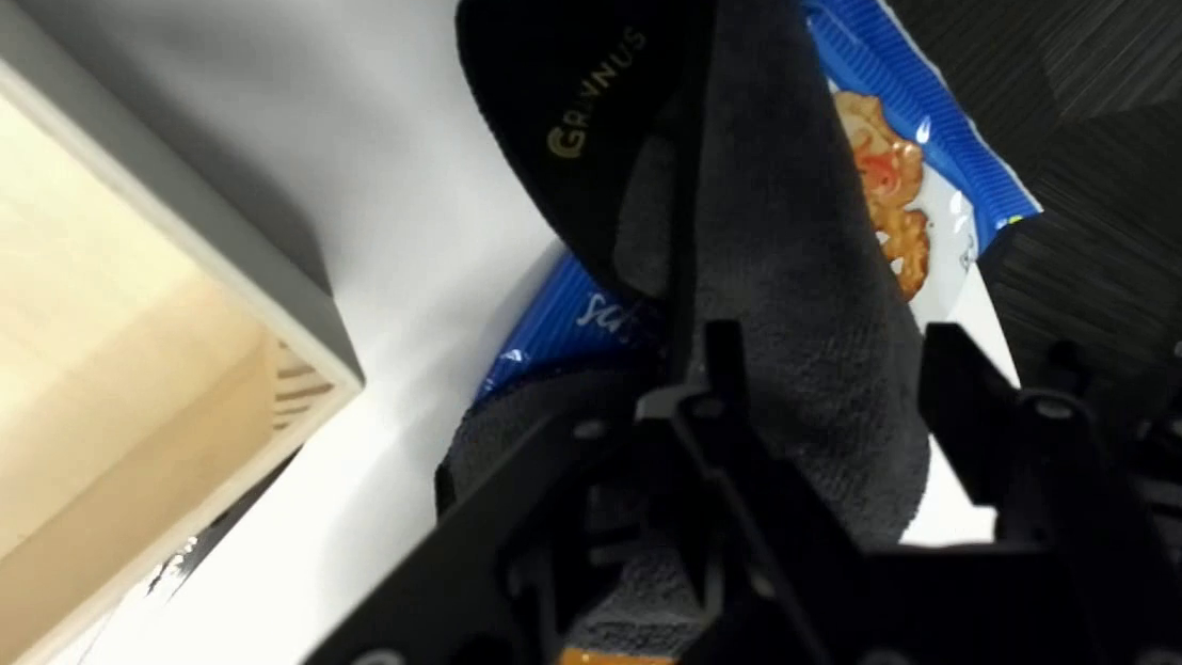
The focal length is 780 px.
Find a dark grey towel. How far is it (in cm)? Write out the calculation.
Location: (713, 154)
Edge pixels: (589, 268), (854, 169)
Size in pixels = √((854 - 589)² + (268 - 169)²) = 283 px
Physical size ≈ 7.7 cm
Distance = focal length × physical size / size in pixels = 780 × 7.7 / 283 = 21.2 cm
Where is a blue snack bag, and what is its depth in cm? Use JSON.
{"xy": [945, 193], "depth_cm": 29.0}
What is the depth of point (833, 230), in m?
0.210
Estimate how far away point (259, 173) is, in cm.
19.6
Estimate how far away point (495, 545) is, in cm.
9.3
